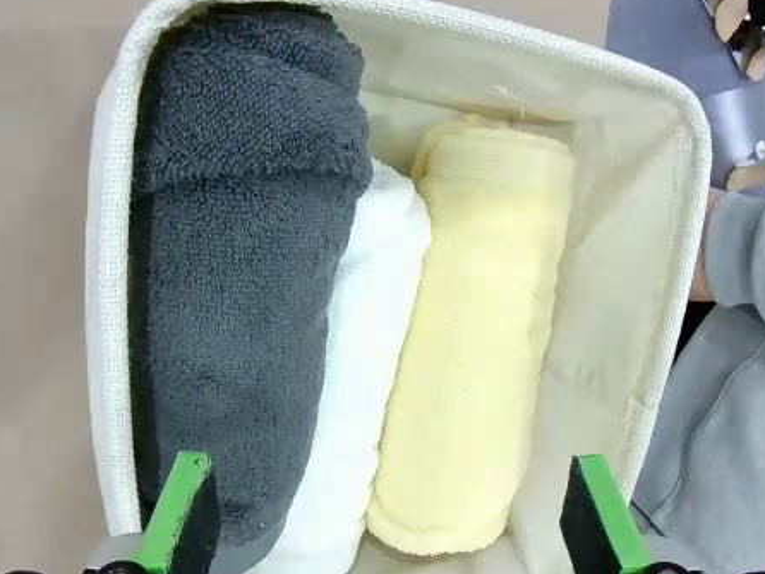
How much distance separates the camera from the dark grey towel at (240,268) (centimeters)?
Roughly 17.0 cm
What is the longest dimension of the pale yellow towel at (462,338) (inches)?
Roughly 8.0 in
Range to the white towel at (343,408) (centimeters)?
Roughly 25.9 cm
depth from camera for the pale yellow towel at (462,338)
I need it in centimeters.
Roughly 27.2 cm
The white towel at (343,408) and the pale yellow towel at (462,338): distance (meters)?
Roughly 0.060 m
